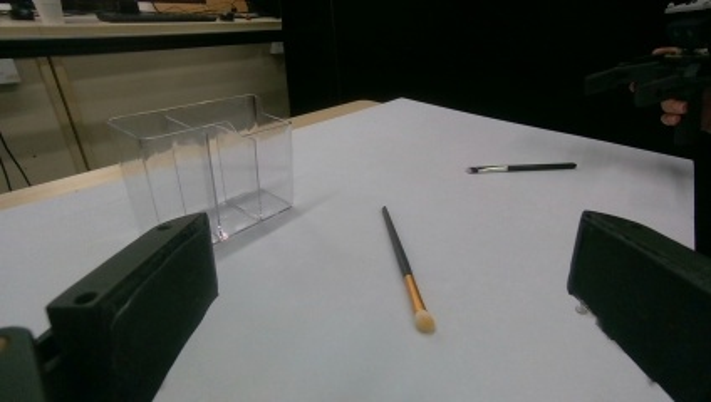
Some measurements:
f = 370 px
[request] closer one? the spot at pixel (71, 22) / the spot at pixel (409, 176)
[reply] The spot at pixel (409, 176).
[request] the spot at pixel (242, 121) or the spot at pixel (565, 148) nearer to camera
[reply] The spot at pixel (242, 121).
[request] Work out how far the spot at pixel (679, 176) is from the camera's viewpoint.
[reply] 472 mm.
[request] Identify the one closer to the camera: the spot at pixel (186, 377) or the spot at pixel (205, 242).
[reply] The spot at pixel (205, 242).
